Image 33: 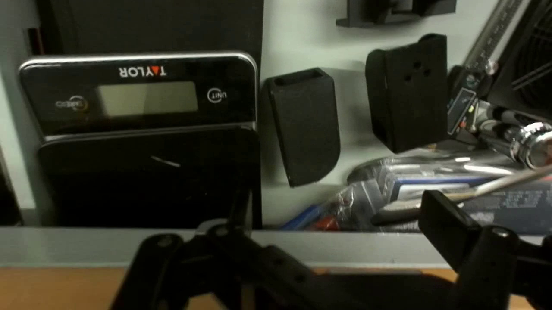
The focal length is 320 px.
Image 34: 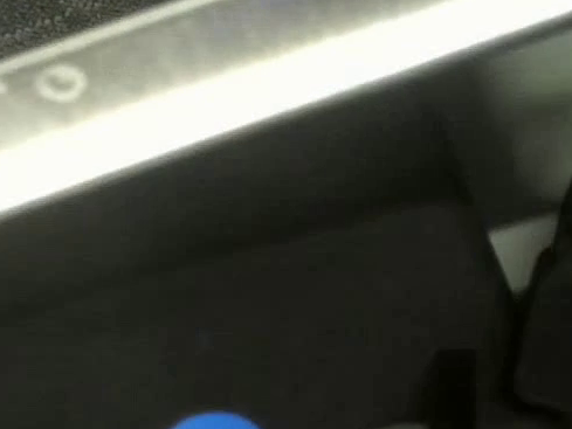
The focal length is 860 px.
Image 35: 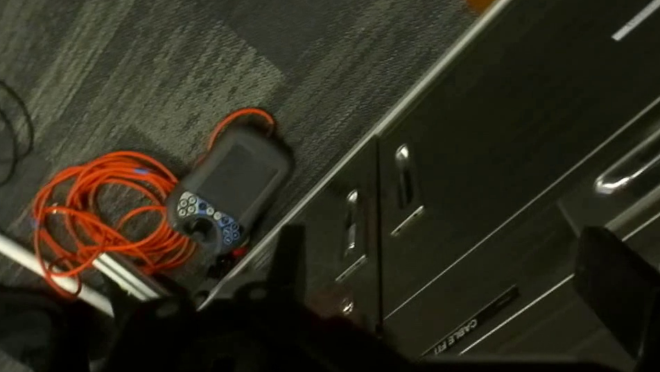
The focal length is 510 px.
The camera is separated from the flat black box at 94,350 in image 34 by 15.7 cm.
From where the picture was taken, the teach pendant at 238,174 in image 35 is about 104.6 cm away.
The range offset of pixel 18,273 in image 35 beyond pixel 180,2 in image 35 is 32.8 cm.
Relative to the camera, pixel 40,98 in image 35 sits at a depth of 97.6 cm.
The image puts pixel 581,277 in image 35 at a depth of 15.7 cm.
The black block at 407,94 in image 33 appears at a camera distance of 22.7 cm.
